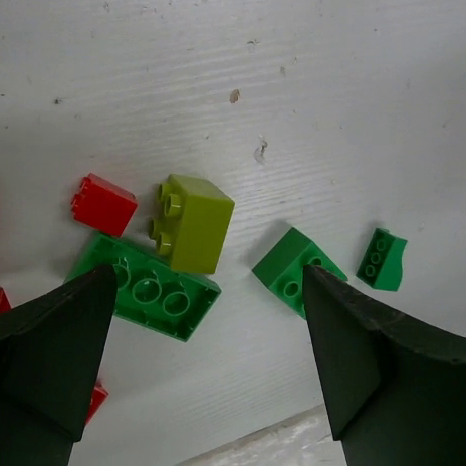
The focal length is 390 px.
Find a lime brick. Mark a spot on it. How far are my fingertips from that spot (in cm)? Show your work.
Where the fingertips would meet: pixel (206, 273), depth ≈ 14.9 cm
Lime brick: pixel (189, 230), depth ≈ 14.8 cm
Ahead = object depth − fingertip depth = 14.8 − 14.9 = -0.1 cm
Right of the fingertips ≈ -0.6 cm
Down from the fingertips ≈ -1.6 cm
Straight-line distance = √(ahead² + right² + down²) = √((-0.1)² + (-0.6)² + (-1.6)²) = 1.7 cm
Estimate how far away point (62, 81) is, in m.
0.14
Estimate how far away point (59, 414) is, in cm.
10.0
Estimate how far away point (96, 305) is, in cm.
12.9
